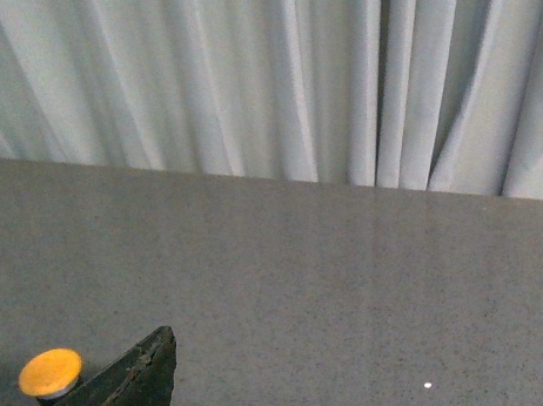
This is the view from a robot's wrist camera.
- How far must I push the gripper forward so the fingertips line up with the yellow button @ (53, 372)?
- Around 148 mm.
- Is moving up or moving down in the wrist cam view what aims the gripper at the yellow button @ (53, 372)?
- Down.
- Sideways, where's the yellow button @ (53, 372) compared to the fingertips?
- Left: 195 mm.
